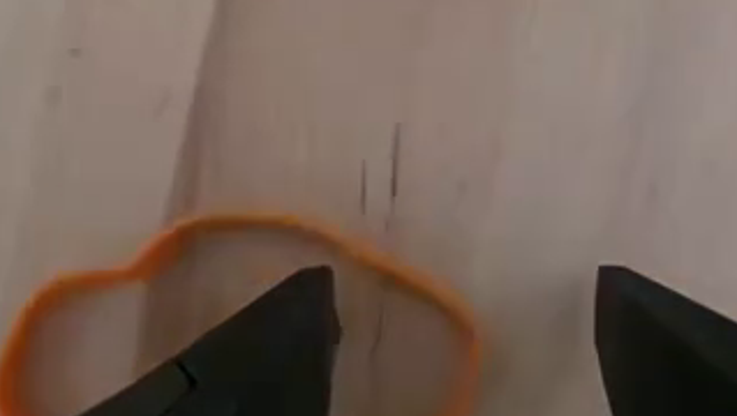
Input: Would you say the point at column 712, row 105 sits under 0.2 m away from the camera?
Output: Yes.
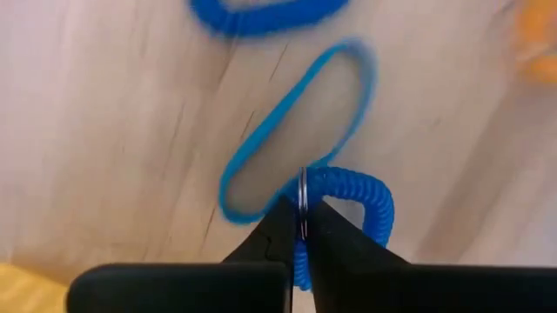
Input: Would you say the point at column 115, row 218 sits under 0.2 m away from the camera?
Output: Yes.
